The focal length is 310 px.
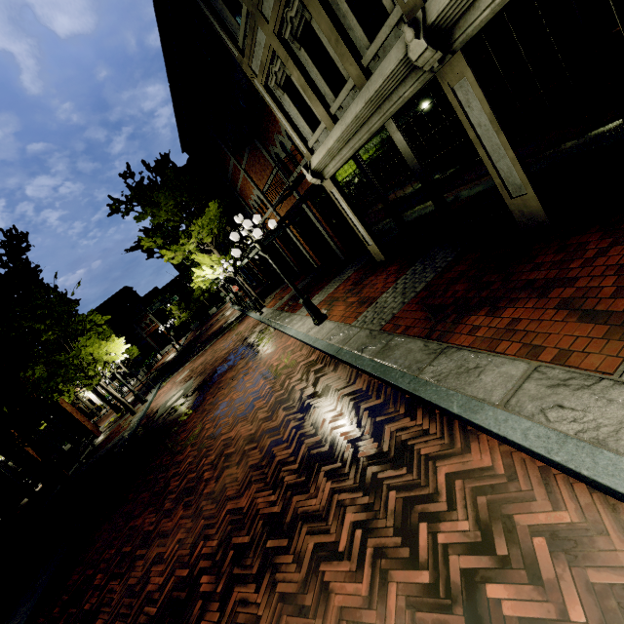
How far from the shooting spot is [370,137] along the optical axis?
6859 millimetres

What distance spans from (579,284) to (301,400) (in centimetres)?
467

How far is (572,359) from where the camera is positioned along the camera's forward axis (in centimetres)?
295

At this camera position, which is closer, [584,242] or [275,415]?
[584,242]

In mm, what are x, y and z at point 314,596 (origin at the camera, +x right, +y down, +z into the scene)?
(22, 2610, 2865)

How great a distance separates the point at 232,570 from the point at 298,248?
17846 mm

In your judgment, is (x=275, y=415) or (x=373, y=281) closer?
(x=275, y=415)

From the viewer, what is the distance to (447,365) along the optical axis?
3996 millimetres

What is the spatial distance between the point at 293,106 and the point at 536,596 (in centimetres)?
991

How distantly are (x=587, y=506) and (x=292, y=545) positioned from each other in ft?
9.23

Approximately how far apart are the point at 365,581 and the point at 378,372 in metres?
2.64

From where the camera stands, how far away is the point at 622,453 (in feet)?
6.95

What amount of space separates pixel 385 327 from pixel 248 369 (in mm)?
6034

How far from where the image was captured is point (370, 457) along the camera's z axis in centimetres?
378

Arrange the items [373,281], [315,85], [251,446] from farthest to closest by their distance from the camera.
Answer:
1. [373,281]
2. [315,85]
3. [251,446]

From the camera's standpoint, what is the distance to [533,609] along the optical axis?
1.91m

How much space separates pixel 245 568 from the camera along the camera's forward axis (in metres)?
3.66

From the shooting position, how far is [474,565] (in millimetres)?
2281

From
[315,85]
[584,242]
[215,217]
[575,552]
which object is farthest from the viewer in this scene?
[215,217]

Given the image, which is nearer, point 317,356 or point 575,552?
point 575,552

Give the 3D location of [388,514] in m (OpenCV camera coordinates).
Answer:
(0.75, 1.97, 3.04)

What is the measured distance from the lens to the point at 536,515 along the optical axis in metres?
2.28

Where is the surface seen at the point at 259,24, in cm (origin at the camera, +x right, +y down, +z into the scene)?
(-117, -646, 702)
